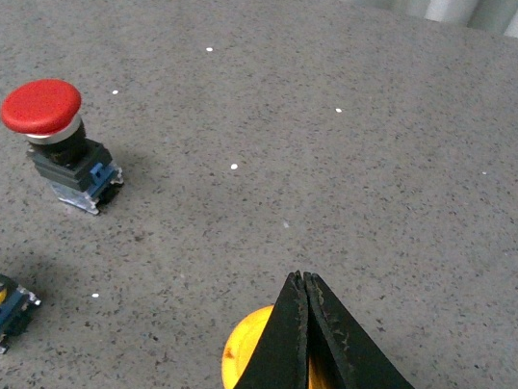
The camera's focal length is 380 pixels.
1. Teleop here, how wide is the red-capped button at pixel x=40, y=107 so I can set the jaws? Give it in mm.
36mm
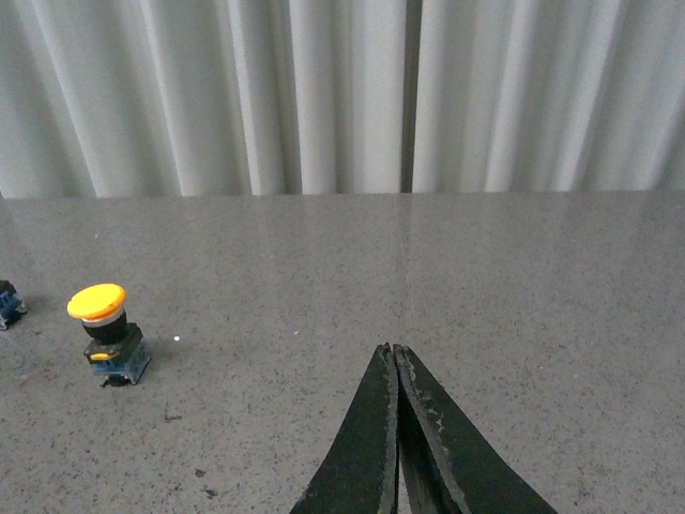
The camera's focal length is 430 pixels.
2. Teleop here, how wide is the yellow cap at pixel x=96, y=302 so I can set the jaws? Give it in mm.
37mm
